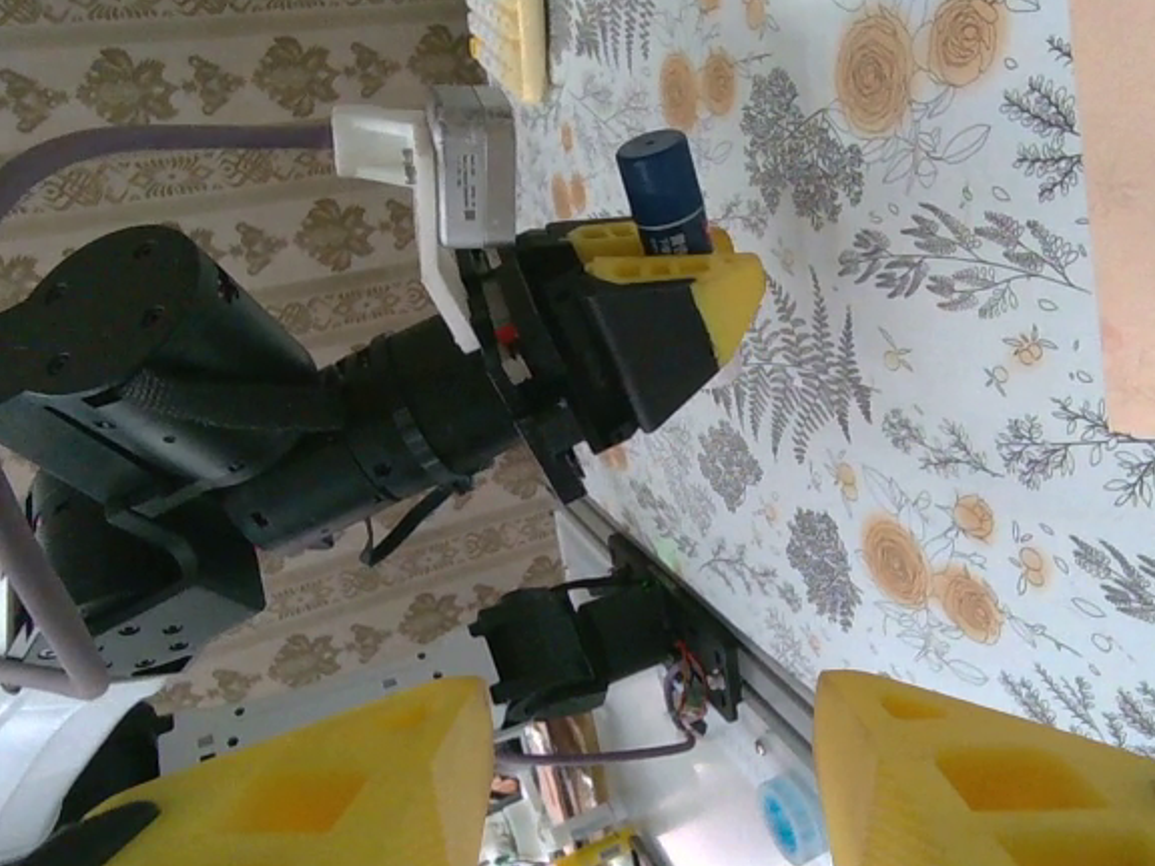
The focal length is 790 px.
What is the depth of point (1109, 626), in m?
0.241
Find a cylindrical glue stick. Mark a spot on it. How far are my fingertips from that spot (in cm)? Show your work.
Where the fingertips would meet: pixel (653, 708), depth ~ 9.3 cm
Cylindrical glue stick: pixel (658, 169), depth ~ 25.6 cm
Ahead = object depth - fingertip depth = 25.6 - 9.3 = 16.3 cm
Right of the fingertips ~ 0.4 cm
Down from the fingertips ~ -11.5 cm
Distance = sqrt(ahead**2 + right**2 + down**2) = sqrt(16.3**2 + 0.4**2 + (-11.5)**2) = 20.0 cm
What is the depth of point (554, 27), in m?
0.527
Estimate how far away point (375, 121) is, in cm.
23.1
